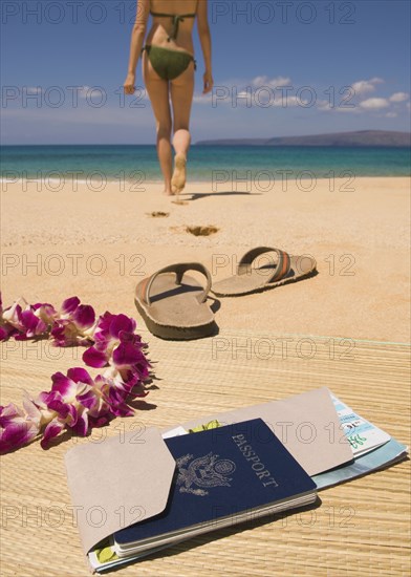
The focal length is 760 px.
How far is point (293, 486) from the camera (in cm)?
46.4
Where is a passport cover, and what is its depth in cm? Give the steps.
Location: (223, 479)
Edges: (114, 534), (286, 450)
Size in the image = √((286 − 114)² + (534 − 450)²) = 191 px
Actual size ≈ 11.7 cm
Distance from the camera = focal length × actual size ÷ size in the image = 760 × 11.7 ÷ 191 = 46.6 cm
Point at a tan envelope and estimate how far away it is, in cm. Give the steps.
Location: (151, 466)
Edges: (71, 495), (338, 418)
Size in the image = √((338 − 71)² + (495 − 418)²) = 278 px
Actual size ≈ 17.1 cm
Distance from the camera = focal length × actual size ÷ size in the image = 760 × 17.1 ÷ 278 = 46.7 cm
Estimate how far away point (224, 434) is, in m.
0.48
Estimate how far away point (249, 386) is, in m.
0.54
